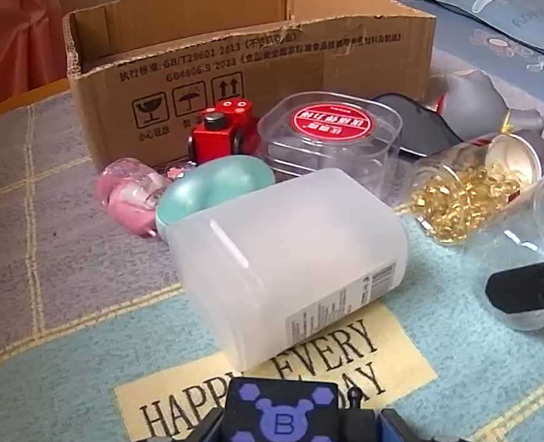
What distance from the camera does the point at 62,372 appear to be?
0.18 metres

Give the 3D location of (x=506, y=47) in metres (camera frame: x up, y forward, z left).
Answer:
(0.397, 0.869, -0.487)

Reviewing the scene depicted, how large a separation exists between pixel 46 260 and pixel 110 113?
89mm

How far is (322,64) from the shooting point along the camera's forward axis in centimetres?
29.4

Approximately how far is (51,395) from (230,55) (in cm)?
20.4

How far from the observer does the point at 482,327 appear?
18.9 cm

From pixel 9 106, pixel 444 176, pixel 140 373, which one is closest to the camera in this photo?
pixel 140 373

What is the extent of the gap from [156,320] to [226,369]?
43 mm

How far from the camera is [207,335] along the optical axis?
0.19 m

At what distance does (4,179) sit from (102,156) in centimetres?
10.0

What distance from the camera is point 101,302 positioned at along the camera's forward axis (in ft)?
0.69

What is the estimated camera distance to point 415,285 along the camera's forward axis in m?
0.21

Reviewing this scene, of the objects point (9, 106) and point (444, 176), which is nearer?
point (444, 176)

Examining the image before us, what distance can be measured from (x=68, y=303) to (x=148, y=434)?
0.276 feet

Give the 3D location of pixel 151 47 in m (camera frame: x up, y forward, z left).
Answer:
(0.188, 0.464, 0.128)

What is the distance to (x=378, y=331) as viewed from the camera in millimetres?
189

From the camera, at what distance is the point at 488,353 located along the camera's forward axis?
0.582 ft

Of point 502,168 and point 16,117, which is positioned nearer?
point 502,168

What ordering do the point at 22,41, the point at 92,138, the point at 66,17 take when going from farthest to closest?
the point at 22,41 > the point at 66,17 > the point at 92,138

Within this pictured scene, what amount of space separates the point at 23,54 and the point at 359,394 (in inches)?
32.36

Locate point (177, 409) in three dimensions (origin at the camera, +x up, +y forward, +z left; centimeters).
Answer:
(-7.0, 16.5, 3.7)

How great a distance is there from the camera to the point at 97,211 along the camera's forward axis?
0.861 feet

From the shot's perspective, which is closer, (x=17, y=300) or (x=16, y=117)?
(x=17, y=300)
